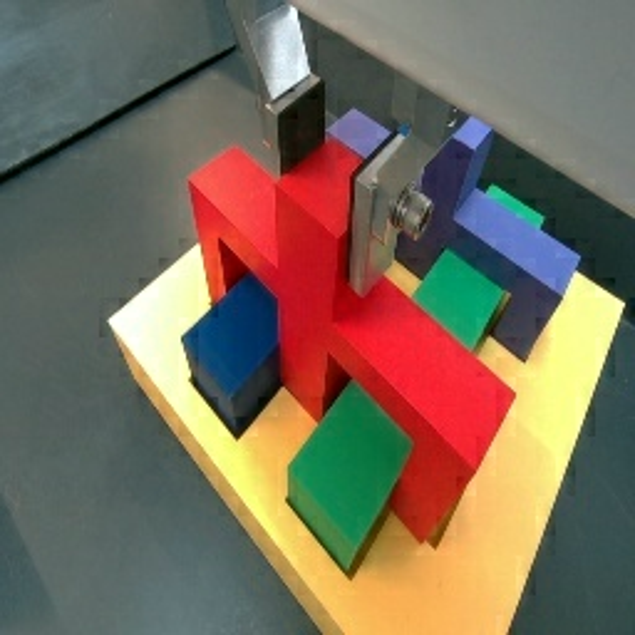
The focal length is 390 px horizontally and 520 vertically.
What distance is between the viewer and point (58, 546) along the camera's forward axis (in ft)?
0.71

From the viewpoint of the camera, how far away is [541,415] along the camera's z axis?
207 mm

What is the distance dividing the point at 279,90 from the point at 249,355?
9.6cm

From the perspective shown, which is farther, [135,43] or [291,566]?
[135,43]

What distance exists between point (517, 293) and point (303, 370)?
0.12m

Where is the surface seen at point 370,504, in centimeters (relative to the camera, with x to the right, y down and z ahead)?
(2.4, 5.5, 15.1)

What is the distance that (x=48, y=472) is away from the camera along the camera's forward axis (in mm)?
236

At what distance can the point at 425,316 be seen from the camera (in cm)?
14.7

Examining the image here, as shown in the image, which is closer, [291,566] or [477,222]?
[291,566]

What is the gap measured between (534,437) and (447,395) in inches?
3.98

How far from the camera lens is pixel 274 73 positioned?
0.12 m

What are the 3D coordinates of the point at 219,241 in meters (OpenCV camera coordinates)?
(-0.045, -0.028, 0.190)

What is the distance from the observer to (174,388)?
206 millimetres

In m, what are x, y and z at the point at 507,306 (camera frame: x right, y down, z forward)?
(0.110, -0.005, 0.215)

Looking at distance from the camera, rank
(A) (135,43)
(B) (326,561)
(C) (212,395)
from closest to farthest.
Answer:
(B) (326,561)
(C) (212,395)
(A) (135,43)

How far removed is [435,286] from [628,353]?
199 millimetres

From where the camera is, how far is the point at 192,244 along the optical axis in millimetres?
329

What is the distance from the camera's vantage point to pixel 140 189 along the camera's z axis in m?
0.36

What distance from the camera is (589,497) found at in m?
0.24

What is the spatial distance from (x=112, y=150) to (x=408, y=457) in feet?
1.23

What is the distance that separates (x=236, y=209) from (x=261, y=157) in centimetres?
23.2

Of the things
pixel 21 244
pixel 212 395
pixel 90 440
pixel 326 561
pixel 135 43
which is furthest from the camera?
pixel 135 43

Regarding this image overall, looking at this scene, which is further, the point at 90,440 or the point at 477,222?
the point at 90,440
